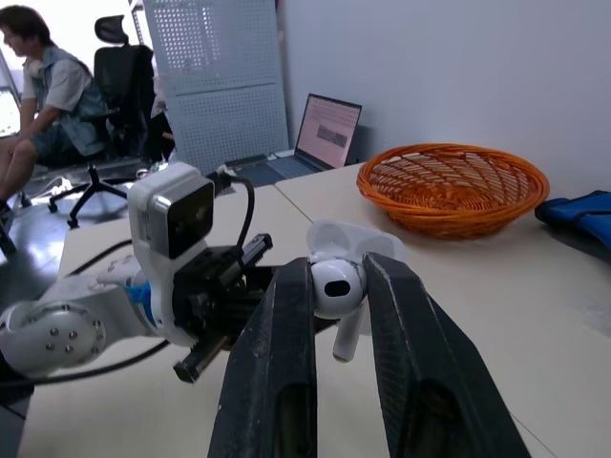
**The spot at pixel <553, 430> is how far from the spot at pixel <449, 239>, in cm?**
about 28.5 centimeters

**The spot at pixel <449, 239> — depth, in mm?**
about 543 millimeters

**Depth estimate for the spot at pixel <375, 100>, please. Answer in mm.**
about 979 millimeters

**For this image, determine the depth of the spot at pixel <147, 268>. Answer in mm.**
about 215 millimeters

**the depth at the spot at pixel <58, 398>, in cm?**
about 34.7 centimeters

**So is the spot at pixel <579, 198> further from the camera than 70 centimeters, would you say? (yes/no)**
no

